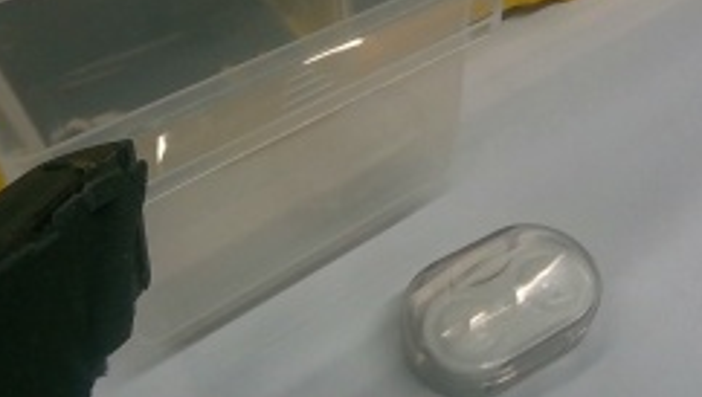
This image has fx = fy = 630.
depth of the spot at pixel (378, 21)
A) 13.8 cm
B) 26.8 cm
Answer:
A) 13.8 cm
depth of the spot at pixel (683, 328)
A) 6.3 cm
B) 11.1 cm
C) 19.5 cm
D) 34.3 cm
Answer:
C) 19.5 cm
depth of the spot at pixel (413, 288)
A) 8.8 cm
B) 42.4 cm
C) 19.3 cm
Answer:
C) 19.3 cm
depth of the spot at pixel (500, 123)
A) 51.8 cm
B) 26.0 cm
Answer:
B) 26.0 cm
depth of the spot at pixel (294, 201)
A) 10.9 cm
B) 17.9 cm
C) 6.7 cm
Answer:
B) 17.9 cm
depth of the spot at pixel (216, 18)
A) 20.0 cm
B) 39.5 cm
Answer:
A) 20.0 cm
